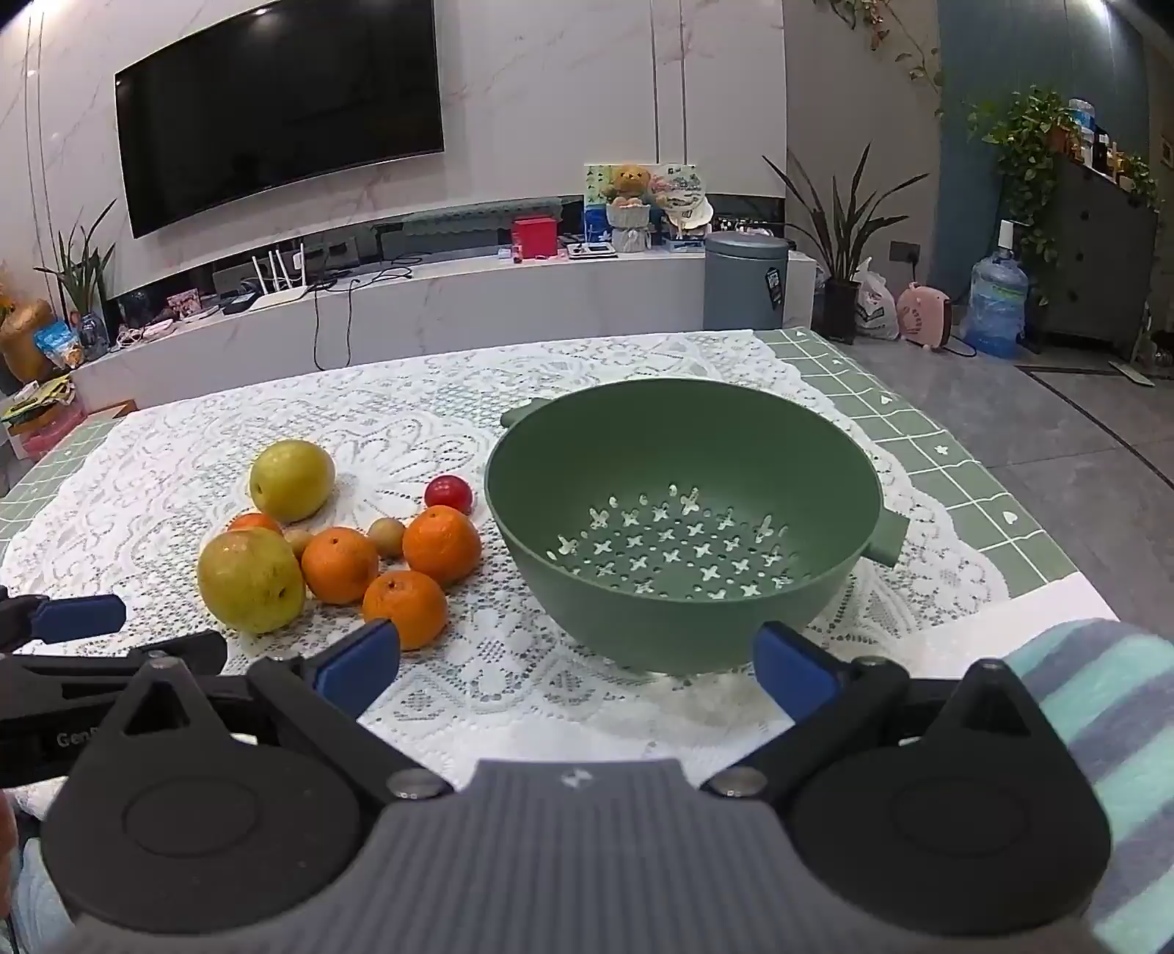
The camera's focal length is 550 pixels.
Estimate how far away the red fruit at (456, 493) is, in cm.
37.8
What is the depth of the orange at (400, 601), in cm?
28.5
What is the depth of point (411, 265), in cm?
165.9
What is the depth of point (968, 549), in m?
0.310
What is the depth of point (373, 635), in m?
0.118
